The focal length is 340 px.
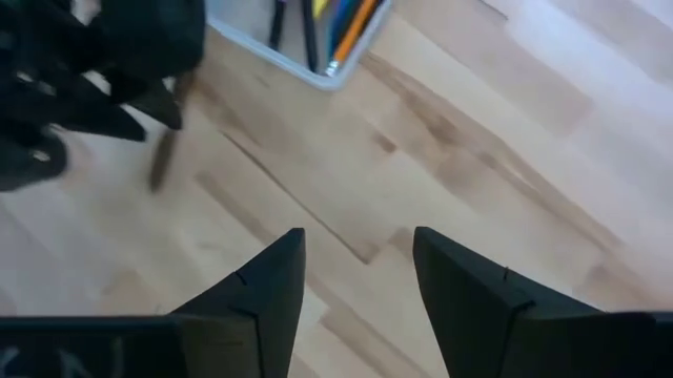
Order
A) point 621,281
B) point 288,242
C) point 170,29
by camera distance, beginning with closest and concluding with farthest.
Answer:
point 288,242 < point 170,29 < point 621,281

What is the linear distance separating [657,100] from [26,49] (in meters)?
0.41

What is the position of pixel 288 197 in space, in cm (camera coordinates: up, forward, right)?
(-0.8, 28.1, -3.8)

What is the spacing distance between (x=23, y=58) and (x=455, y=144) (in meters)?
0.27

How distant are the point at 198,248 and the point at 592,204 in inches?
12.39

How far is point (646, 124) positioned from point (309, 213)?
0.903ft

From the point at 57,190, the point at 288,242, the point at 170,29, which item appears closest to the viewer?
the point at 288,242

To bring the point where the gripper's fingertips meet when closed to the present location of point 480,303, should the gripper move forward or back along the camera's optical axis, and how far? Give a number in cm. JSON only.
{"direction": "back", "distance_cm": 4.0}

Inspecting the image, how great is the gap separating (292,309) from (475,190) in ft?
0.74

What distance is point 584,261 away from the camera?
25.9cm

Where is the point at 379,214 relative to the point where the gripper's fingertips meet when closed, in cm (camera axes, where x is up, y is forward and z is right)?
(-0.3, 16.5, 2.4)

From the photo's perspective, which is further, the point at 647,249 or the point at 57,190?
the point at 57,190

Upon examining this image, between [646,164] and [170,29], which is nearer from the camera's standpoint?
[170,29]

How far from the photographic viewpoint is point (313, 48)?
26.8cm

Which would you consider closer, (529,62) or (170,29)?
(170,29)

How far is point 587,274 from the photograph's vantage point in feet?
0.85

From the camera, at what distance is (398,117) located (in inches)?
11.12

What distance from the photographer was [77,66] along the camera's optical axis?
0.595ft

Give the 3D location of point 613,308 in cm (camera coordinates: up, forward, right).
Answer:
(-9.0, 25.4, 20.9)

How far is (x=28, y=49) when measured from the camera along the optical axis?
0.16 metres

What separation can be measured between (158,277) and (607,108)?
1.273ft

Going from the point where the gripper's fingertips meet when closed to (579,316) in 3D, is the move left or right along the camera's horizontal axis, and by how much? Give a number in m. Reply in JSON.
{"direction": "right", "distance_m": 0.023}

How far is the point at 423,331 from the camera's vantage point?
0.26m

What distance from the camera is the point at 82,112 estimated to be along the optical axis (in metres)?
0.23

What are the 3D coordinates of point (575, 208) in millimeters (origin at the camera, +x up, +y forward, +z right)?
(-16, 264, 187)

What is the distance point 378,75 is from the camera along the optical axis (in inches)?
11.32

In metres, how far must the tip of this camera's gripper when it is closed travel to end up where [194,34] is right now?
0.14
